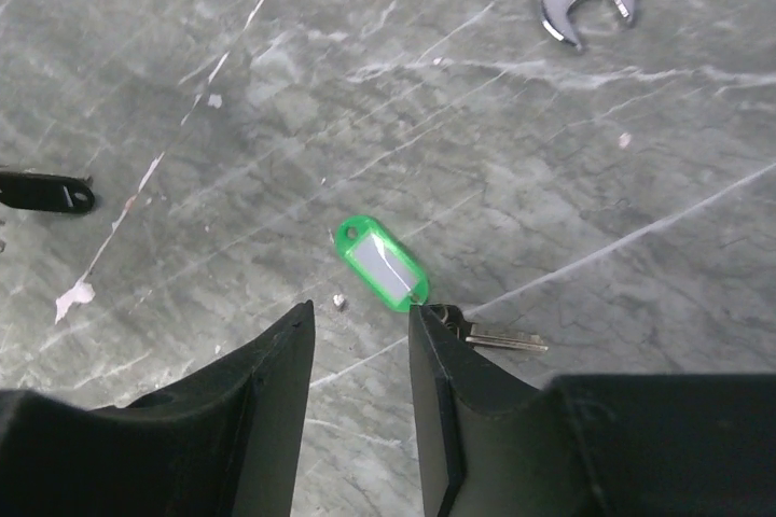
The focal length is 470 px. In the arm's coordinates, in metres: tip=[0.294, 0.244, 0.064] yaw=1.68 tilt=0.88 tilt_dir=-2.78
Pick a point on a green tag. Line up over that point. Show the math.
Green tag: at (370, 250)
Going straight down, the gripper lands at: (401, 298)
Offset right in the image ≈ -0.014 m
Offset up in the image ≈ 0.020 m
Image right, in the arm's axes = (cos(yaw), sin(yaw)) = (cos(1.68), sin(1.68)) = (-0.109, 0.994)
Image up, in the arm's axes = (-sin(yaw), cos(yaw)) = (-0.994, -0.109)
Move = offset right × image right + offset up × image up = -0.014 × (-0.109, 0.994) + 0.020 × (-0.994, -0.109) = (-0.018, -0.016) m
Goal = tip + move = (0.294, 0.244) + (-0.018, -0.016) = (0.276, 0.228) m
Distance to move = √((-0.018)² + (-0.016)²) = 0.024 m
Lined up to begin with (within 0.02 m)? 0.024 ≥ 0.02, so no
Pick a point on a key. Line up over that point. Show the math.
Key: at (477, 334)
Going straight down, the gripper lands at: (401, 298)
Offset right in the image ≈ 0.032 m
Offset up in the image ≈ -0.015 m
Image right, in the arm's axes = (cos(yaw), sin(yaw)) = (cos(1.68), sin(1.68)) = (-0.109, 0.994)
Image up, in the arm's axes = (-sin(yaw), cos(yaw)) = (-0.994, -0.109)
Move = offset right × image right + offset up × image up = 0.032 × (-0.109, 0.994) + (-0.015) × (-0.994, -0.109) = (0.011, 0.033) m
Goal = tip + move = (0.294, 0.244) + (0.011, 0.033) = (0.305, 0.277) m
Distance to move = √(0.011² + 0.033²) = 0.035 m
Lined up to begin with (within 0.02 m)? 0.035 ≥ 0.02, so no
